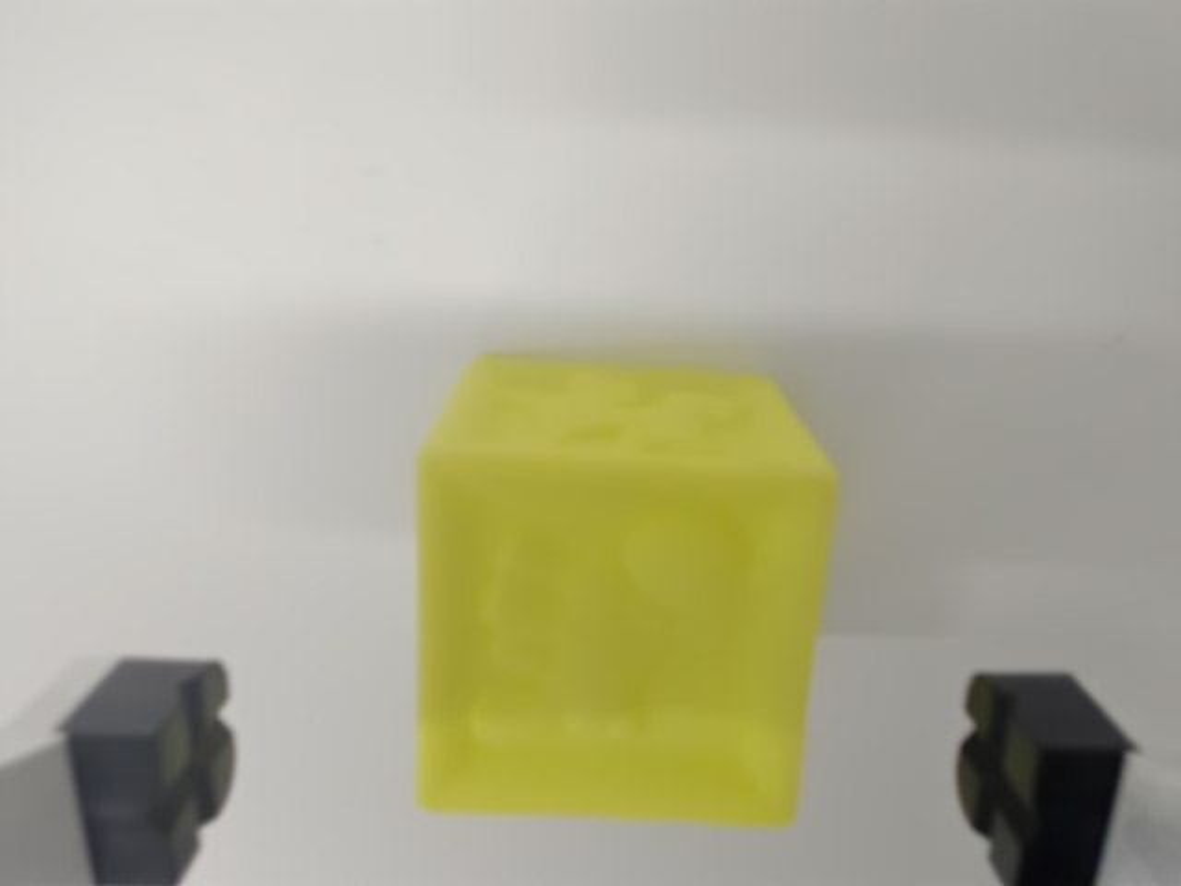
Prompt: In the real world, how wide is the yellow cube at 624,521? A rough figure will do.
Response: It measures about 2 in.

